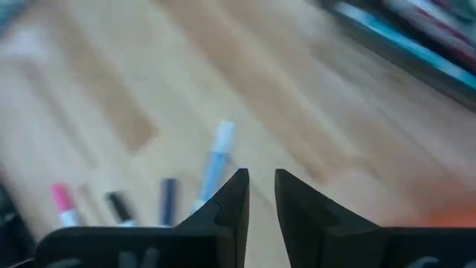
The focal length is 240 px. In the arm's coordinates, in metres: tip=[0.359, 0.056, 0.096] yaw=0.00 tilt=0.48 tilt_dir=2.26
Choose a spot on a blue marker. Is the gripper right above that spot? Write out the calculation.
Blue marker: pixel (219, 159)
Where the gripper would land: (289, 156)
Error right in the picture: about -0.066 m
Error up in the picture: about -0.004 m
Picture right, in the arm's axes = (cos(yaw), sin(yaw)) = (cos(0.00), sin(0.00)) = (1.000, 0.000)
Picture up, in the arm's axes = (-sin(yaw), cos(yaw)) = (0.000, 1.000)
Move = error right * picture right + error up * picture up = -0.066 * (1.000, 0.000) + (-0.004) * (0.000, 1.000) = (-0.066, -0.004) m
New position = tip + move = (0.359, 0.056) + (-0.066, -0.004) = (0.293, 0.052) m
Distance to move = sqrt((-0.066)^2 + (-0.004)^2) = 0.066 m
Lined up (within 0.02 m)? 0.066 >= 0.02, so no
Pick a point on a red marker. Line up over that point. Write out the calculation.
Red marker: pixel (68, 214)
Where the gripper would land: (289, 156)
Error right in the picture: about -0.256 m
Error up in the picture: about -0.075 m
Picture right, in the arm's axes = (cos(yaw), sin(yaw)) = (cos(0.00), sin(0.00)) = (1.000, 0.000)
Picture up, in the arm's axes = (-sin(yaw), cos(yaw)) = (0.000, 1.000)
Move = error right * picture right + error up * picture up = -0.256 * (1.000, 0.000) + (-0.075) * (0.000, 1.000) = (-0.256, -0.075) m
New position = tip + move = (0.359, 0.056) + (-0.256, -0.075) = (0.103, -0.019) m
Distance to move = sqrt((-0.256)^2 + (-0.075)^2) = 0.267 m
Lined up before the move (within 0.02 m)? 0.267 >= 0.02, so no
